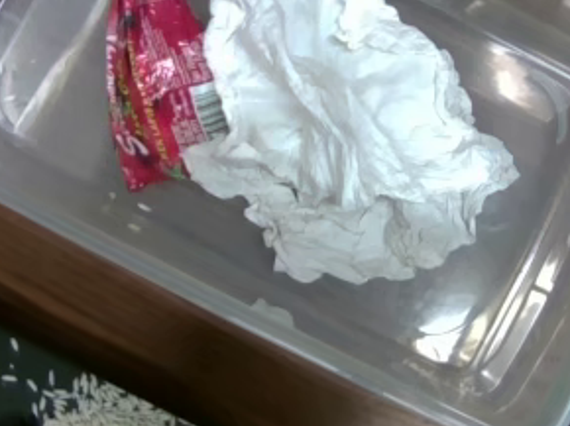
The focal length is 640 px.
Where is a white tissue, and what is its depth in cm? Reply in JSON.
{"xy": [358, 159], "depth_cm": 28.8}
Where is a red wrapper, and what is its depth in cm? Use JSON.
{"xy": [162, 91], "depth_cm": 29.7}
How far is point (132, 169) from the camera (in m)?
0.295
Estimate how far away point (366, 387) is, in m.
0.299
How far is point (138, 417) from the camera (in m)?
0.304
